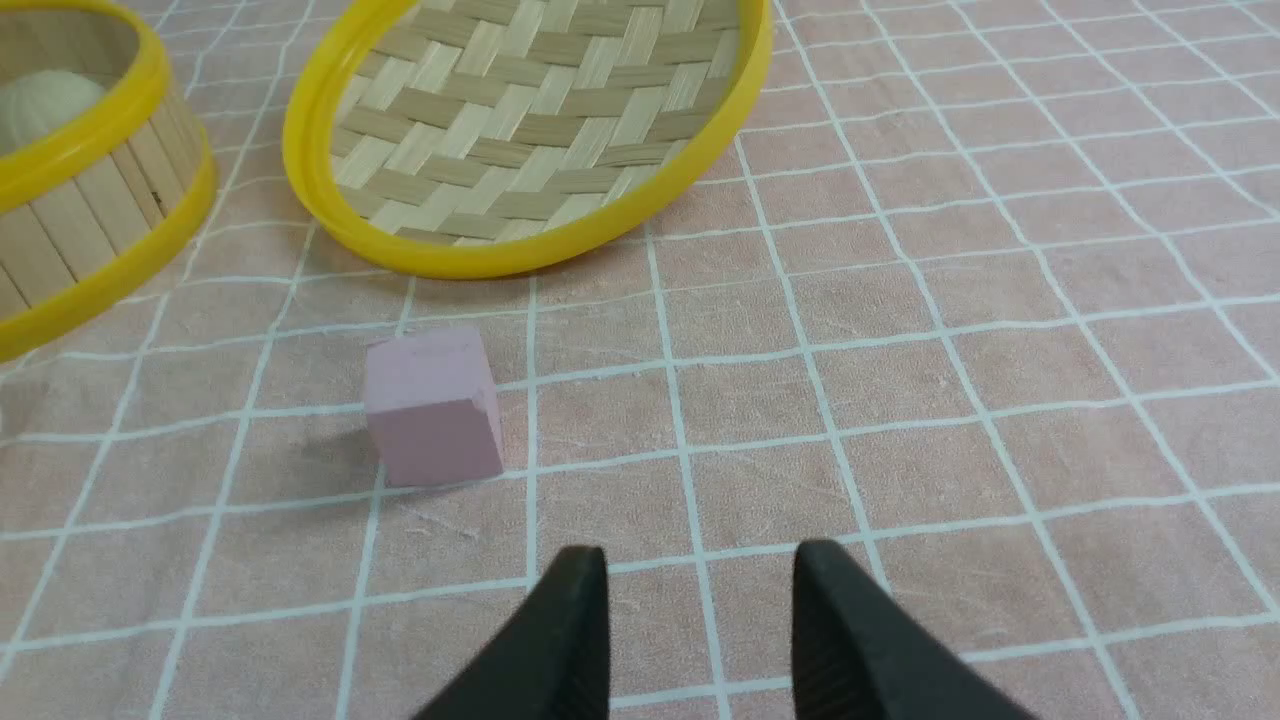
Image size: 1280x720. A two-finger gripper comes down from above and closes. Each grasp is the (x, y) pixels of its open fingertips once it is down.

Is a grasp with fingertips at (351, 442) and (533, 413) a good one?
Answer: Yes

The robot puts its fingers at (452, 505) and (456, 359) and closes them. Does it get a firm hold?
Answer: Yes

